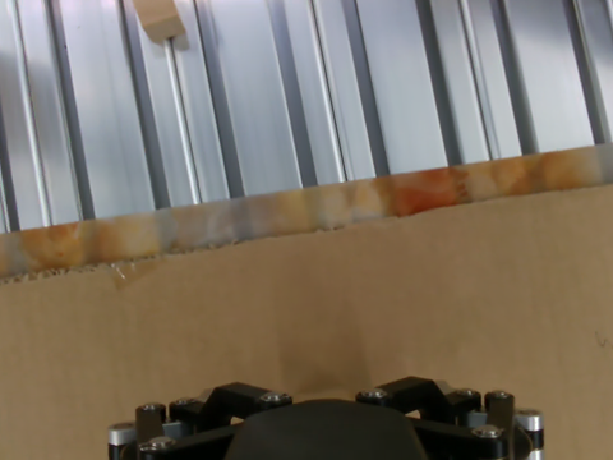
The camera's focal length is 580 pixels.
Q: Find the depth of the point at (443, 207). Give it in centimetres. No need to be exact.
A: 30 centimetres.
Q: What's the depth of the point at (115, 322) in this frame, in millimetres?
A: 301 millimetres.
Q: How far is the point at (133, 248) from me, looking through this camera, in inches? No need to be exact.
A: 12 inches.
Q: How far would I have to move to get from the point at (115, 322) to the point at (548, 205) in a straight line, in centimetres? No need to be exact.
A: 23 centimetres.
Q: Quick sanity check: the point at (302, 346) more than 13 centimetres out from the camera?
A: Yes.
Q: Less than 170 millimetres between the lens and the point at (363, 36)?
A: No.
